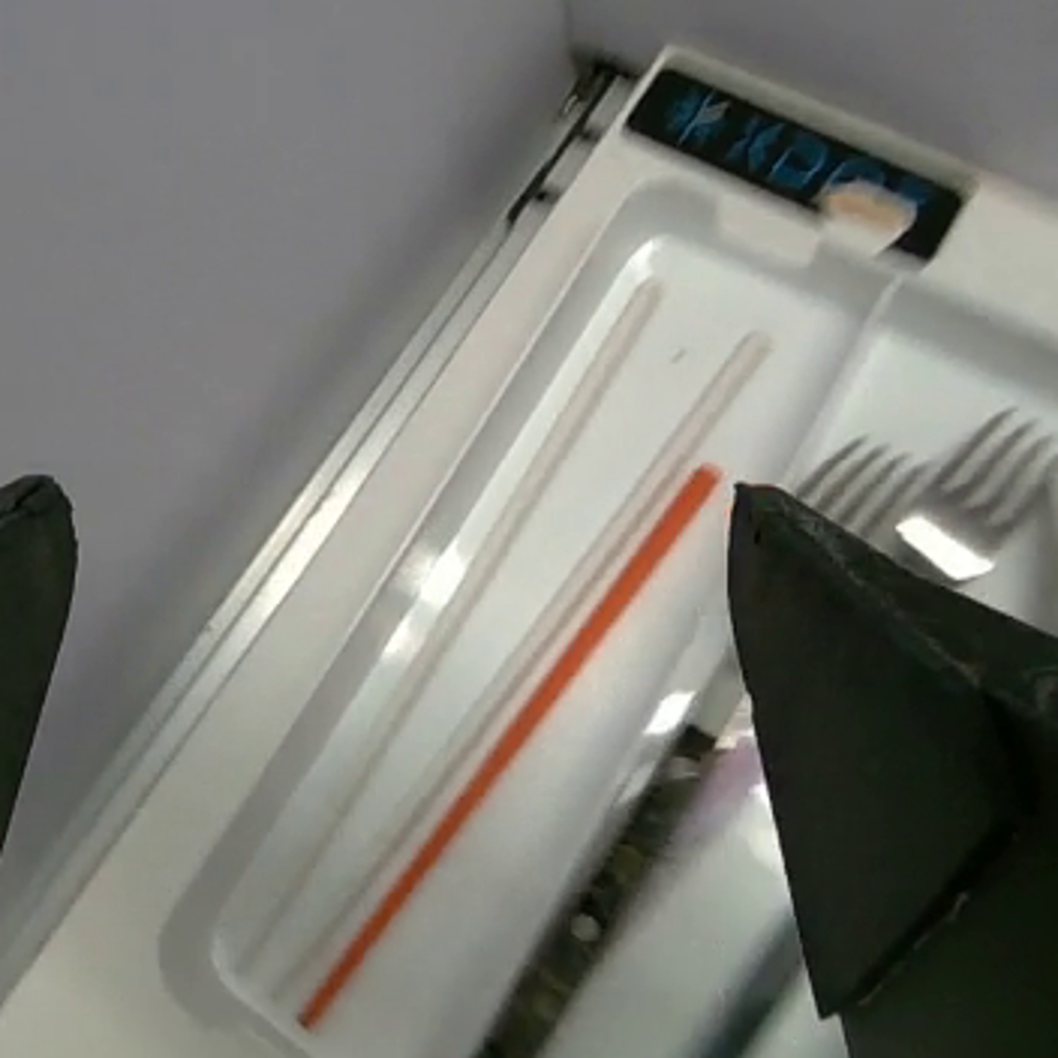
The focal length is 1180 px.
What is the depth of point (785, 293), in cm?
36.6
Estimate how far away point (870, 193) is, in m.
0.377
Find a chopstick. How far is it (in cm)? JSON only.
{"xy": [704, 482], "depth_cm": 34.7}
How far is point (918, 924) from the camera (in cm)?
8.9
